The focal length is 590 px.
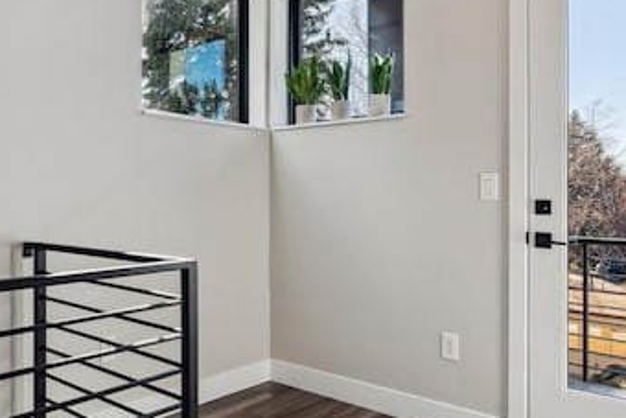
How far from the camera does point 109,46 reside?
250 centimetres

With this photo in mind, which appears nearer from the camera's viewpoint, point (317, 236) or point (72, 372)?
point (72, 372)

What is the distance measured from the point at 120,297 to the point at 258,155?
3.75 ft

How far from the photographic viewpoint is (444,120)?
106 inches

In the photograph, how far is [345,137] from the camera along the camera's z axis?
3034 millimetres

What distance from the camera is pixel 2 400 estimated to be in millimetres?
2135

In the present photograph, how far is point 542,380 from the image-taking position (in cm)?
242

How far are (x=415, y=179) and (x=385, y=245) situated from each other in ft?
1.17

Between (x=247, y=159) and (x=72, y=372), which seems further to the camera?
(x=247, y=159)

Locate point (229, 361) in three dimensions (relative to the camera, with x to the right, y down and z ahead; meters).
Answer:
(-0.45, 0.81, 3.09)

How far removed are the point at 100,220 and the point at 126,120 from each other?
0.46 metres

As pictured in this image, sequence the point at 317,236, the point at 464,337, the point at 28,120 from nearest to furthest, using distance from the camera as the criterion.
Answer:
1. the point at 28,120
2. the point at 464,337
3. the point at 317,236

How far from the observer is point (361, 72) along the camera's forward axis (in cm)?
314

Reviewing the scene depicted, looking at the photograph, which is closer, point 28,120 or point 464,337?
point 28,120

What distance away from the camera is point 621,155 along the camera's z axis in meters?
2.28

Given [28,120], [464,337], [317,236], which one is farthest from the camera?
[317,236]

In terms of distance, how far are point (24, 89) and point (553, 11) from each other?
2.10m

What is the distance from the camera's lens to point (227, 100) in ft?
10.6

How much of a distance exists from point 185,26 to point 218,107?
453 millimetres

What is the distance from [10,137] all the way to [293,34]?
1.77m

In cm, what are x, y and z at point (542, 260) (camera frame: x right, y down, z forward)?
(91, 21, 242)

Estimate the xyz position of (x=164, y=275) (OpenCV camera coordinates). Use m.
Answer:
(-0.71, 0.32, 2.78)

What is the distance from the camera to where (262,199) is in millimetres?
3314
